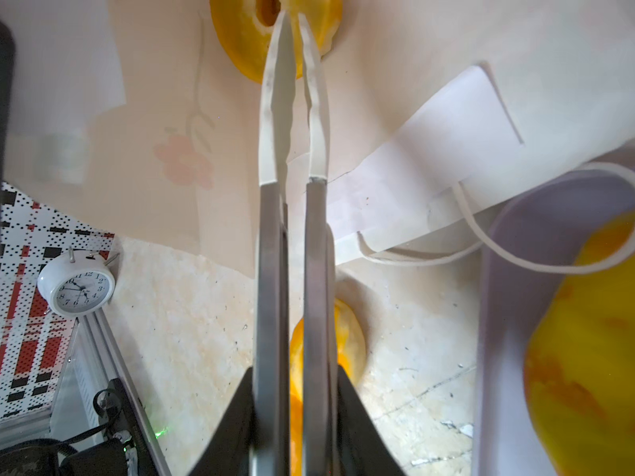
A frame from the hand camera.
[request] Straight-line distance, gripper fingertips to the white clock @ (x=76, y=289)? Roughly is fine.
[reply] 17 inches
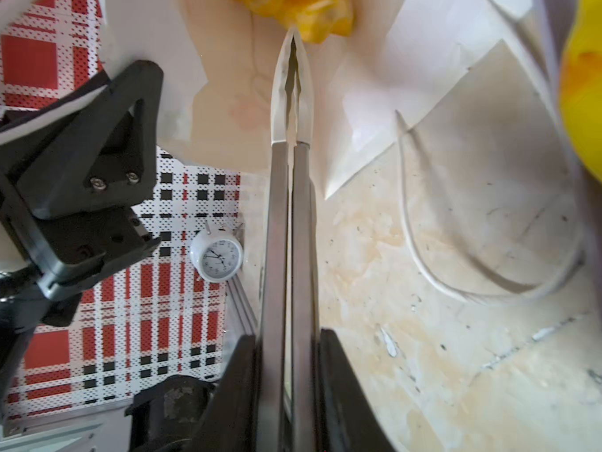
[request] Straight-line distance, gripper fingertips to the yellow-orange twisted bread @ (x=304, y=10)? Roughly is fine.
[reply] 8 inches
